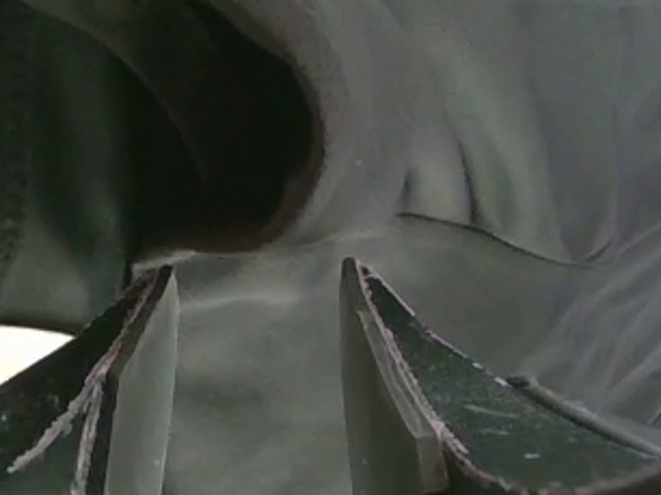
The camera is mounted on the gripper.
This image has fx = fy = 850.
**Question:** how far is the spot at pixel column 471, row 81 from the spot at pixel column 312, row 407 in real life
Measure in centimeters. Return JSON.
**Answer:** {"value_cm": 9.4}

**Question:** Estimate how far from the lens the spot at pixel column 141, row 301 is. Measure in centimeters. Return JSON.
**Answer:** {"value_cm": 12.1}

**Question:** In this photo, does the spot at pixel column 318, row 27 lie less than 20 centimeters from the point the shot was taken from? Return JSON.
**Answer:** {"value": true}

